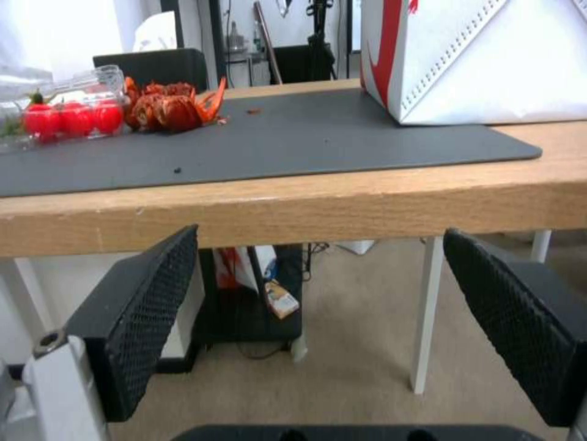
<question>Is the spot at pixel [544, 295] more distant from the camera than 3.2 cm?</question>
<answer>Yes.</answer>
